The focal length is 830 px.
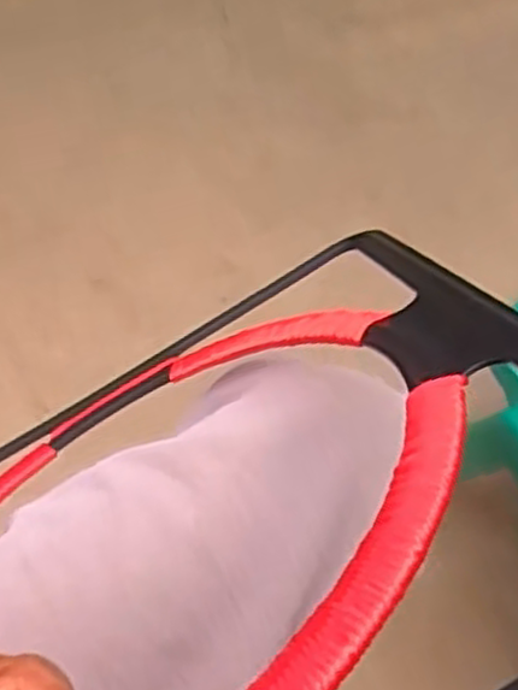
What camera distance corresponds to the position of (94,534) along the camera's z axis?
36.6 cm

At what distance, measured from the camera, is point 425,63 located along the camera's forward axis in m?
1.25

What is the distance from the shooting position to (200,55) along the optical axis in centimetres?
129.2

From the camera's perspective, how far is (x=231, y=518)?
14.19 inches

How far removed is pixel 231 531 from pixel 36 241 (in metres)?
0.77

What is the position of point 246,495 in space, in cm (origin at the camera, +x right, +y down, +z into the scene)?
(-0.6, 6.2, 36.1)

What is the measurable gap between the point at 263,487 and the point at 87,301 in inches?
27.12

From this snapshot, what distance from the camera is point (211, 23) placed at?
4.250ft

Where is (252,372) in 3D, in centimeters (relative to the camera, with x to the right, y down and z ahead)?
(-0.4, 1.3, 42.6)

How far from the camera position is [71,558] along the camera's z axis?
36.0cm

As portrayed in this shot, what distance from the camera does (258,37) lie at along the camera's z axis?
1.29 m

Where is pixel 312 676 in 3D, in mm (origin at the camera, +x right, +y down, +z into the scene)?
(11, 72, 193)

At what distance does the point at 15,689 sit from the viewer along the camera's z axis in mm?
219

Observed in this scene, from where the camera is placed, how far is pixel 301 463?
1.183 feet
